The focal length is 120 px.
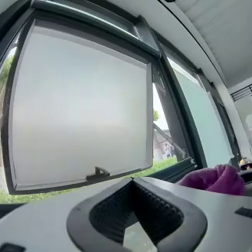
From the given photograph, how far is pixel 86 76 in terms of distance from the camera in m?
0.548

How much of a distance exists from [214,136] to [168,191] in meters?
1.541

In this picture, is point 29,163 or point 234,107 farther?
point 234,107

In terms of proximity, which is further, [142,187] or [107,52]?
[107,52]

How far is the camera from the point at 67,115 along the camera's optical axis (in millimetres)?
481

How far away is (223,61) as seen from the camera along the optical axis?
206.1 centimetres

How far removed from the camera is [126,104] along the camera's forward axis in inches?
26.81

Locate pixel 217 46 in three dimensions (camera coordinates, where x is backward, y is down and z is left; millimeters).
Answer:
(-1626, -1574, -1793)

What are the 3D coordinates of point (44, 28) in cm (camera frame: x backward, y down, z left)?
(-37.8, -45.5, 38.7)

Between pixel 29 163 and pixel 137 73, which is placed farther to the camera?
pixel 137 73

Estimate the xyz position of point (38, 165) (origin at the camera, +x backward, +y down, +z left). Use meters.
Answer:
(-0.387, 0.155, 0.343)

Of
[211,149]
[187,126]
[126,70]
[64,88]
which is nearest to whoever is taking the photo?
[64,88]

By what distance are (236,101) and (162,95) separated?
106.52 inches

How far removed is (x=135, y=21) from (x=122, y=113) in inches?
41.02

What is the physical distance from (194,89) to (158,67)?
0.818m

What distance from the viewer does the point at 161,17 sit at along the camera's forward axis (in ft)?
3.192

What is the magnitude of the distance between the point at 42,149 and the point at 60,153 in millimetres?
76

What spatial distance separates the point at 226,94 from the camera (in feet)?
7.123

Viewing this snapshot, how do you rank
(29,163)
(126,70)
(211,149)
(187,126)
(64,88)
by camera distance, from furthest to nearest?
(211,149) > (126,70) > (187,126) > (64,88) > (29,163)

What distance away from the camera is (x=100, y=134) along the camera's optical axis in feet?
1.848

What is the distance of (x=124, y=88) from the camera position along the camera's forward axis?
68.5 cm

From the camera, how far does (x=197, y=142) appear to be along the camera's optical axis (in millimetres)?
576

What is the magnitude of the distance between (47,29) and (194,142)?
942mm
